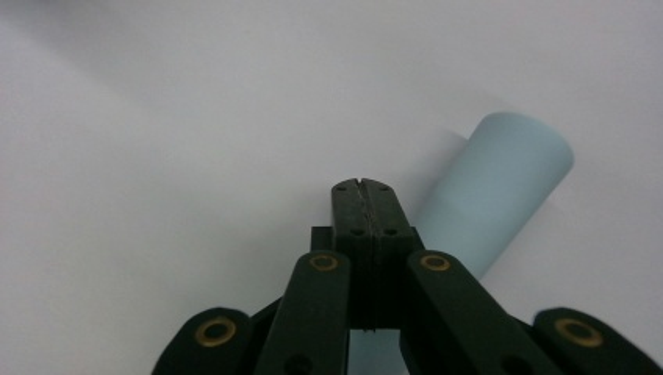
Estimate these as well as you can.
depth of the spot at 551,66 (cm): 13
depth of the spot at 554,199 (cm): 12
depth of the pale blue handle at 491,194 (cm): 12
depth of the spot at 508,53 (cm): 13
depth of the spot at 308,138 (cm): 12
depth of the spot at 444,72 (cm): 13
